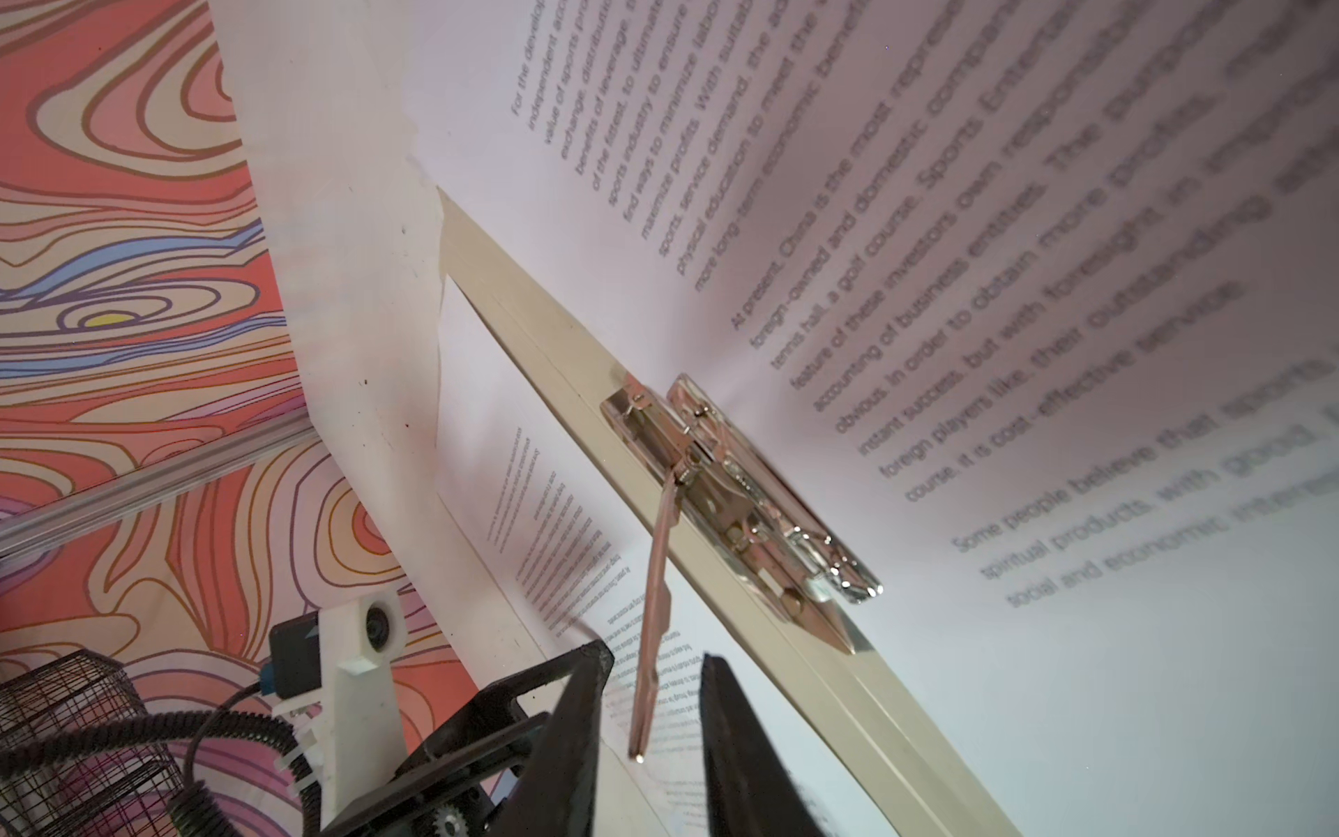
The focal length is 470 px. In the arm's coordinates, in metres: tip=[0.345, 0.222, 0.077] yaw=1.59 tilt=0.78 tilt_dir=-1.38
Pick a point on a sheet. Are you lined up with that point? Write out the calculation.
Sheet: pixel (964, 231)
Spot straight below the gripper: (788, 524)
Offset right in the image ~ 0.017 m
Offset up in the image ~ 0.075 m
Image right, in the arm's axes = (cos(yaw), sin(yaw)) = (cos(1.59), sin(1.59)) = (-0.019, 1.000)
Image up, in the arm's axes = (-sin(yaw), cos(yaw)) = (-1.000, -0.019)
Move = offset right * image right + offset up * image up = 0.017 * (-0.019, 1.000) + 0.075 * (-1.000, -0.019) = (-0.075, 0.016) m
Goal = tip + move = (0.345, 0.222) + (-0.075, 0.016) = (0.270, 0.238) m
Distance to move = sqrt((-0.075)**2 + 0.016**2) = 0.077 m
Lined up (within 0.02 m)? 0.077 >= 0.02, so no
